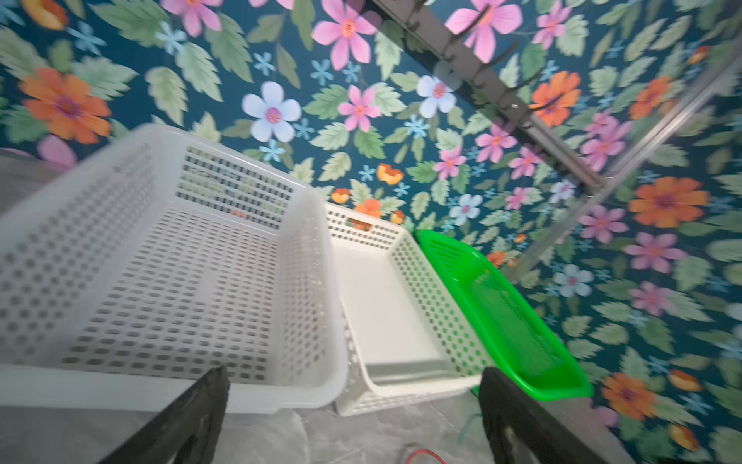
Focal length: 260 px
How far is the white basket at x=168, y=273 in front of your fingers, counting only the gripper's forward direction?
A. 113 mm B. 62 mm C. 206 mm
C

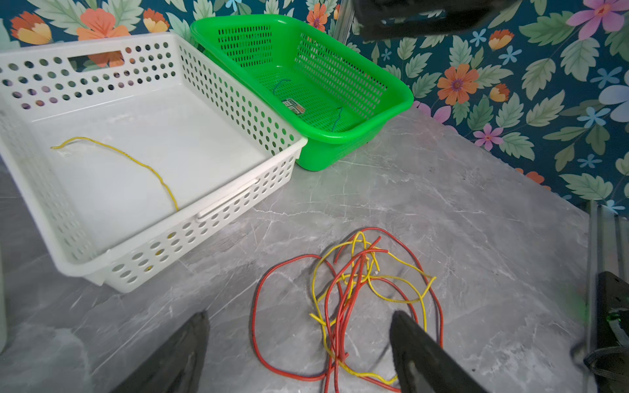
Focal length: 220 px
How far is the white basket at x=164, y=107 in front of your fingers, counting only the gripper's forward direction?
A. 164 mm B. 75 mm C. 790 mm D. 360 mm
D

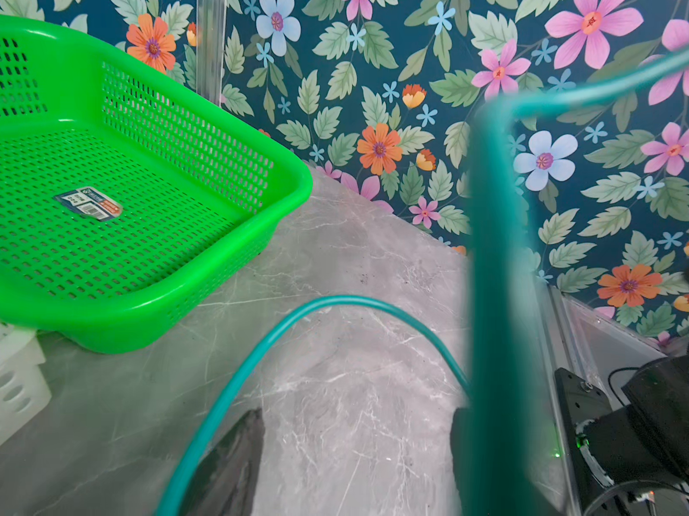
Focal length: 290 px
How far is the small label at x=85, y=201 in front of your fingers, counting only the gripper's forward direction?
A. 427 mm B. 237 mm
B

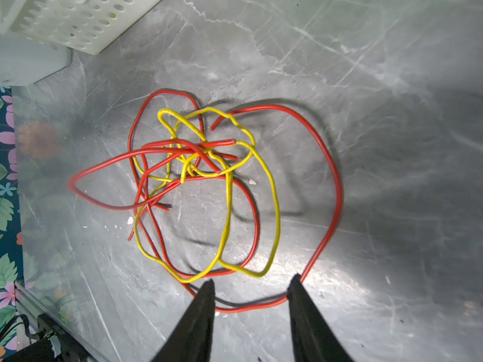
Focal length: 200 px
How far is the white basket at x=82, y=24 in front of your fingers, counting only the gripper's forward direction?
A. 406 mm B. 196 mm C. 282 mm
B

